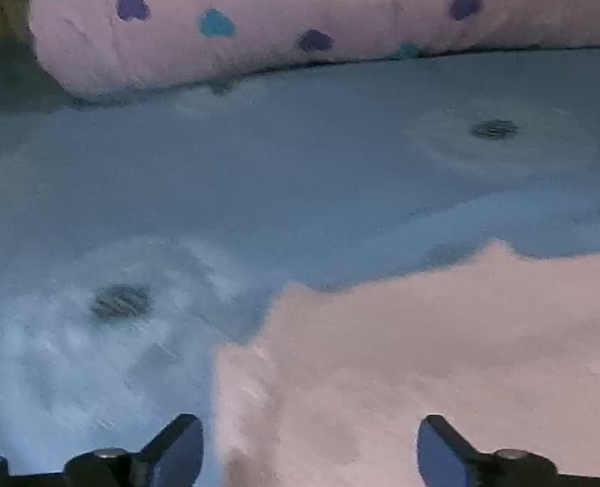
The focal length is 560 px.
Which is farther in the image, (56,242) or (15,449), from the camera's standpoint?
(56,242)

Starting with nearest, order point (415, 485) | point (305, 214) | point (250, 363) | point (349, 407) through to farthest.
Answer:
1. point (415, 485)
2. point (349, 407)
3. point (250, 363)
4. point (305, 214)

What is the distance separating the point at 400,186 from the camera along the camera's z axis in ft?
1.39

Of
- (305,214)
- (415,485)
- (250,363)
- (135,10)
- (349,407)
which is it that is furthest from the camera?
(135,10)

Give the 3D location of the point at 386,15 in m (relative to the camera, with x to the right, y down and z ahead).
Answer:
(0.100, -0.270, 0.614)

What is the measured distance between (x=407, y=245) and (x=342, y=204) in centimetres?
8.0

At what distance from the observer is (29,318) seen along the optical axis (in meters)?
0.35

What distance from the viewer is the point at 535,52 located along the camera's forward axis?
2.132ft

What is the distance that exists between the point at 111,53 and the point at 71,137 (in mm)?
118

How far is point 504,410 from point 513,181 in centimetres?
24.9

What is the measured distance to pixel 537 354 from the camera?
0.23 meters

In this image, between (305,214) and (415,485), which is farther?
(305,214)

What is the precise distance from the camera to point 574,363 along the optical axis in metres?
0.22

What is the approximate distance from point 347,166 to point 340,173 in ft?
0.04

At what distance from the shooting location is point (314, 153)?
0.49m

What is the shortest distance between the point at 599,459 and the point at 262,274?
0.23 m

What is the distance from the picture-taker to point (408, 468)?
0.18 meters

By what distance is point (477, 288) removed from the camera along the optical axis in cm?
28.4

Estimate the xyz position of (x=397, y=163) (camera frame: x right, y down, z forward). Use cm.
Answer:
(8.0, -6.7, 45.7)

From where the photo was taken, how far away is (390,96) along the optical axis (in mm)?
584

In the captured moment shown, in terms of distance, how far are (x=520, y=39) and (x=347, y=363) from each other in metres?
0.56

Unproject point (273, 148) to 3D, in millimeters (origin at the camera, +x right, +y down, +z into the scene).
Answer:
(-25, -89, 515)
